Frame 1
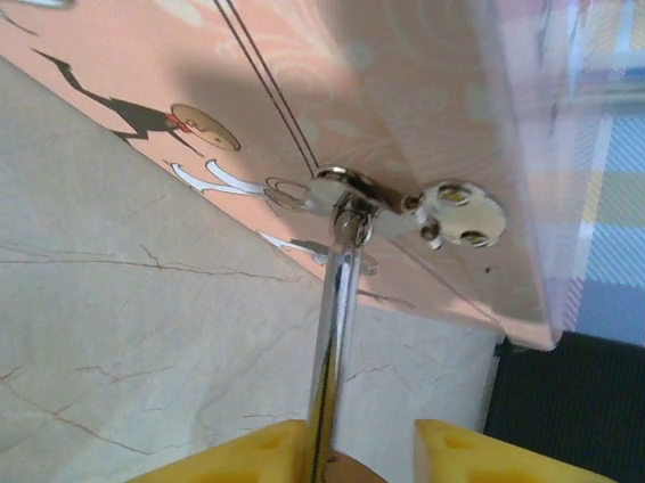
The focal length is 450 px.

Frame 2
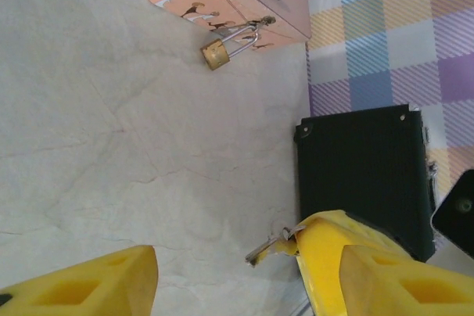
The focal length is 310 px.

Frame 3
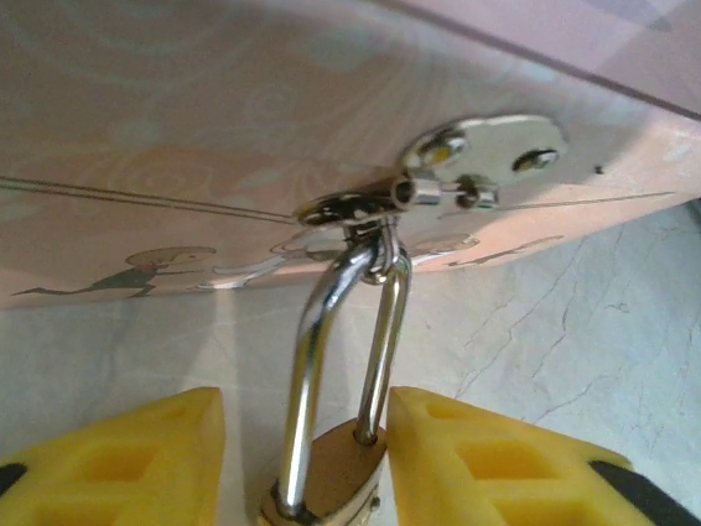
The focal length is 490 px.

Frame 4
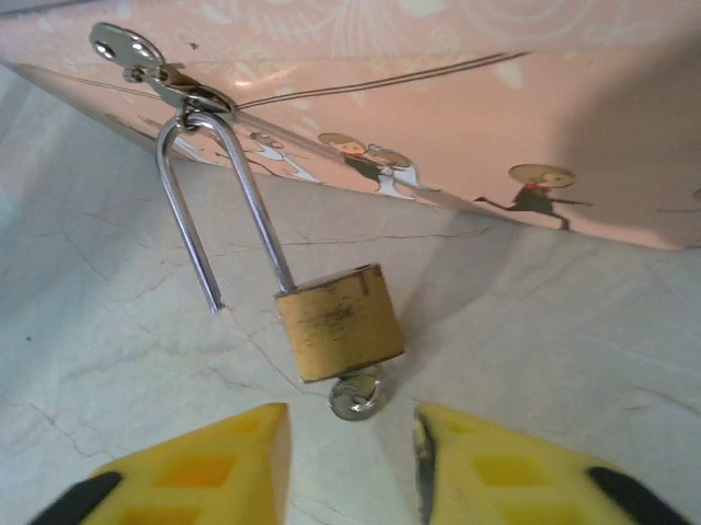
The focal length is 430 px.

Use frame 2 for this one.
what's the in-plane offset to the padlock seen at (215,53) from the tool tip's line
Slide 3.6 cm to the left and 1.1 cm up.
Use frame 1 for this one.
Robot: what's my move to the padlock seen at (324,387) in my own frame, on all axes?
Head 0.7 cm to the left, 2.1 cm up and 0.7 cm back.
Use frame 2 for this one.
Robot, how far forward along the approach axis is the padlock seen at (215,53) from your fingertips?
About 30.4 cm, forward only.
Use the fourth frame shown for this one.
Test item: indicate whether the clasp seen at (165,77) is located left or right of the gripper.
For the clasp seen at (165,77), it's left.
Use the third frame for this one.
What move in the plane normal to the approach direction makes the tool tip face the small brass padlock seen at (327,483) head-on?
0.4 cm to the right and 0.6 cm down, then it's aligned.
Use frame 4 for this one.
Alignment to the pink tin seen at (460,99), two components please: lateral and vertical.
1.8 cm to the right and 6.5 cm up to line up with the pink tin seen at (460,99).
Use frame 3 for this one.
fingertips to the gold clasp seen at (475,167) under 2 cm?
No.
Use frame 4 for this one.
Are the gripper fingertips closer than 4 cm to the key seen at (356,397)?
Yes.
